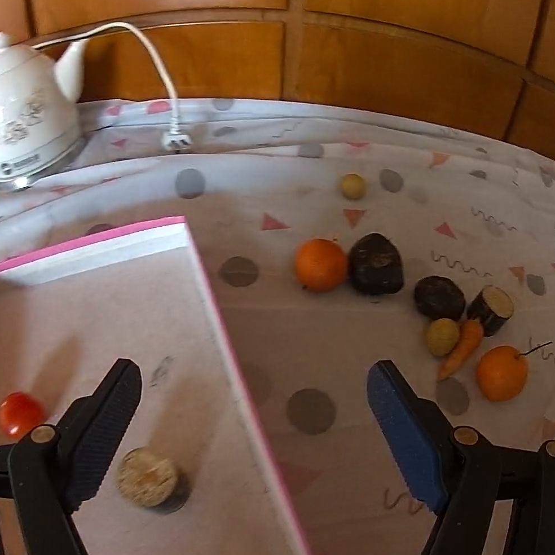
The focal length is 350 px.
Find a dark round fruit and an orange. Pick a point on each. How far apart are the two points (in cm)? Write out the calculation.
Dark round fruit: at (439, 296), depth ≈ 23.7 cm
Orange: at (320, 263), depth ≈ 24.3 cm
Offset in the image plane ≈ 9.8 cm
Depth offset = 24.3 − 23.7 = 0.6 cm
Straight-line distance = √(offset in the image plane² + depth offset²) = √(9.8² + 0.6²) = 9.8 cm
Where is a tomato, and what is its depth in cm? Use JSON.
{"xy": [22, 413], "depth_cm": 16.0}
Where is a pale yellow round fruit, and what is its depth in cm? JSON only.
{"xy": [442, 334], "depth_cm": 21.6}
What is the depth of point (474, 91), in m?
0.403
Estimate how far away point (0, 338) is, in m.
0.213
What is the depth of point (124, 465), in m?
0.146
